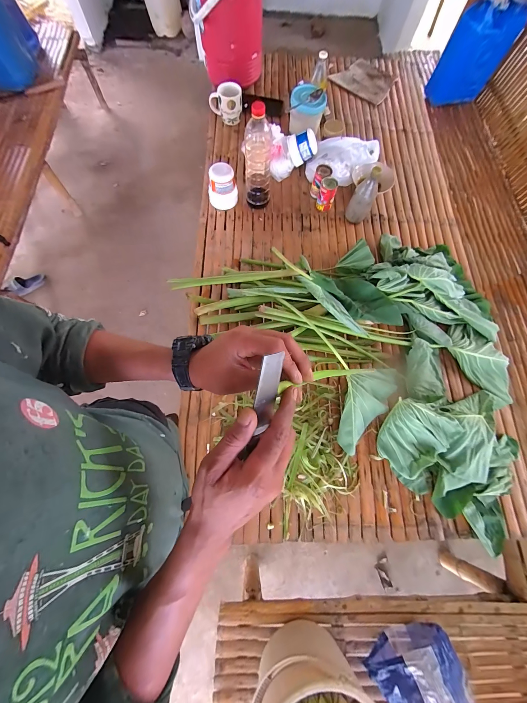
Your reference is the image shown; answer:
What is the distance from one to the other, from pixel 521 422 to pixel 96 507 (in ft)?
4.96

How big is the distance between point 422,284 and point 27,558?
0.88m

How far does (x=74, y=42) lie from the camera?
1.73 metres

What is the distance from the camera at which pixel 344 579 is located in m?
1.22

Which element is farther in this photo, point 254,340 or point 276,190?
point 276,190

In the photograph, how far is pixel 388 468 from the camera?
655 millimetres

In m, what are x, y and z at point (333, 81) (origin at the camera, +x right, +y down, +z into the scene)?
(0.292, -1.121, 1.098)

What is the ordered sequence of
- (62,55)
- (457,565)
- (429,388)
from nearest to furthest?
(429,388)
(457,565)
(62,55)

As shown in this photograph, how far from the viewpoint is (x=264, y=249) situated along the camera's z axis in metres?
0.83

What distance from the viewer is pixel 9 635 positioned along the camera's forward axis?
160mm

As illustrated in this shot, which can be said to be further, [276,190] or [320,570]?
[320,570]

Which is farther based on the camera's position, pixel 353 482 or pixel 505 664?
pixel 505 664

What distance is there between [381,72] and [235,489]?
1.64 m

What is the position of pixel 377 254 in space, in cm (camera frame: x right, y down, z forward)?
(36.3, -31.0, 84.4)

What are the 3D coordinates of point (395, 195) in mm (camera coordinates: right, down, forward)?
(451, -529, 900)

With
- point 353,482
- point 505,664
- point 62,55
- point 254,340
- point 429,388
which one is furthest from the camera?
point 62,55

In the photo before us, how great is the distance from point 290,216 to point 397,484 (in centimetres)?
84.9

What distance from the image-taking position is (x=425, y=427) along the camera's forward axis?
610mm

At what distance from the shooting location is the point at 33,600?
17.7 centimetres

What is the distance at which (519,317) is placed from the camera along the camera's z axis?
124.2 centimetres

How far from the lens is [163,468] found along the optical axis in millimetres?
403

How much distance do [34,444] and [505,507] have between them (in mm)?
921

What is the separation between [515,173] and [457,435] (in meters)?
1.71
